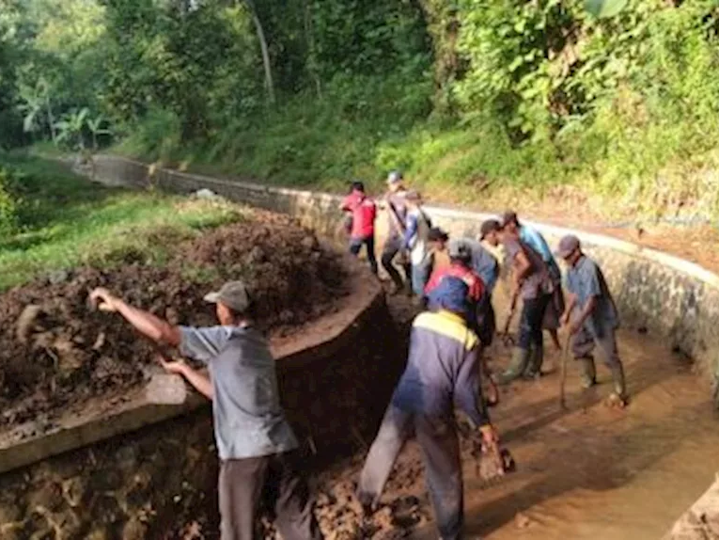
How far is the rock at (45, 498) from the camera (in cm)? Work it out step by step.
Opposite edges: (29, 496), (62, 496)
Actual size ≈ 18.8 cm
Size in the image = 62 - 29 = 33 px
Focal length ≈ 980 px
Depth = focal length · actual size / size in the image = 980 · 18.8 / 33 = 558.3 cm
